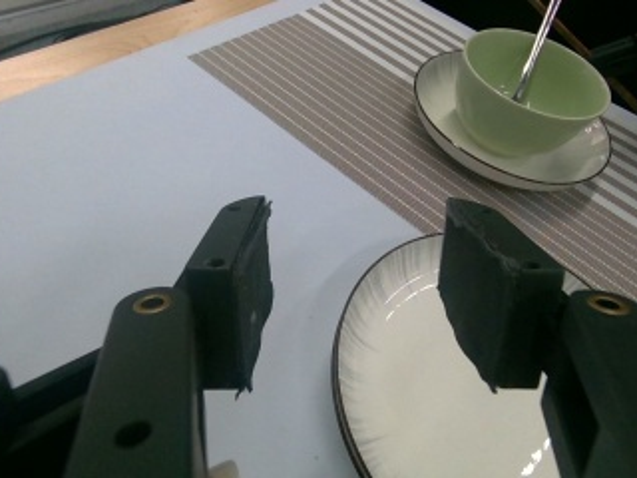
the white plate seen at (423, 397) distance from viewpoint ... 234 millimetres
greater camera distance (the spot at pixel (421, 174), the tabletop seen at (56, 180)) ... the spot at pixel (421, 174)
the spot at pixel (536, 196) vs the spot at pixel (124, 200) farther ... the spot at pixel (536, 196)
